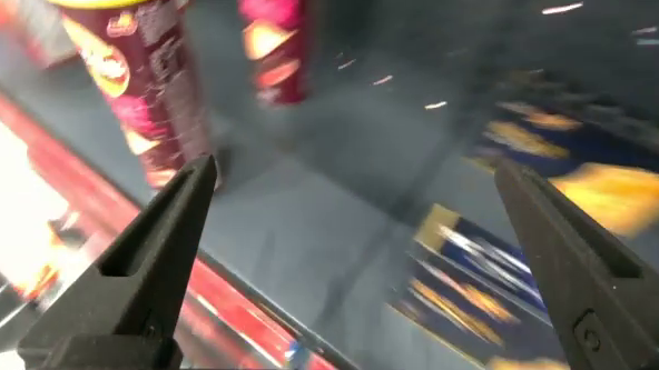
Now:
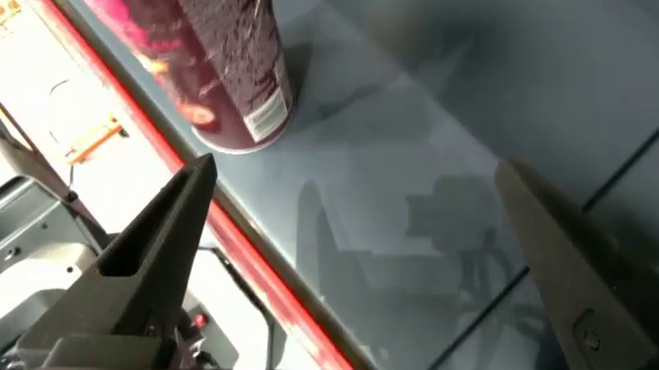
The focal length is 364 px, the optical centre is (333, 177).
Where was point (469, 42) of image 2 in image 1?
[327, 135]
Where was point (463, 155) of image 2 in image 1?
[331, 194]
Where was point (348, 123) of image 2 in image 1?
[258, 187]
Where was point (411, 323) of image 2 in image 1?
[311, 295]
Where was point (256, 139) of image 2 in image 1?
hidden
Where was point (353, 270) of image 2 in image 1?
[269, 269]
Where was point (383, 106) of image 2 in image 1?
[279, 174]
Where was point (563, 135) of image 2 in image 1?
[389, 176]
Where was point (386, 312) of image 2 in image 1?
[294, 291]
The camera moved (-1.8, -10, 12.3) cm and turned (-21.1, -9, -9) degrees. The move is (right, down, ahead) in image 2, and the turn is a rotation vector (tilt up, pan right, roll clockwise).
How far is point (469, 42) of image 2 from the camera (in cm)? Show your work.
Match in image 1: (327, 135)
Lens distortion: small
With the camera's turn undone = (327, 135) rotated by (21.1, 9, 9) degrees = (407, -11)
Parallax in x = 407 − 469 = -62 px
Pixels from centre = 407 − 333 = 74 px
Depth = (focal length × move right − pixels from centre × move ahead) ÷ parallax = (364 × (-1.8) − 74 × 12.3) ÷ (-62) = (-655.2 − 910.2) ÷ (-62) = -1565.4 ÷ (-62) = 25.2 cm
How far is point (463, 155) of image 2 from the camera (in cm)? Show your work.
Match in image 1: (331, 194)
Lens distortion: small
With the camera's turn undone = (331, 194) rotated by (21.1, 9, 9) degrees = (399, 60)
Parallax in y = 60 − 155 = -95 px
Pixels from centre = 60 − 177 = -117 px
Depth = (focal length × move down − pixels from centre × move ahead) ÷ parallax = (364 × (-10) − (-117) × 12.3) ÷ (-95) = (-3640 − (-1439.1)) ÷ (-95) = -2200.9 ÷ (-95) = 23.2 cm
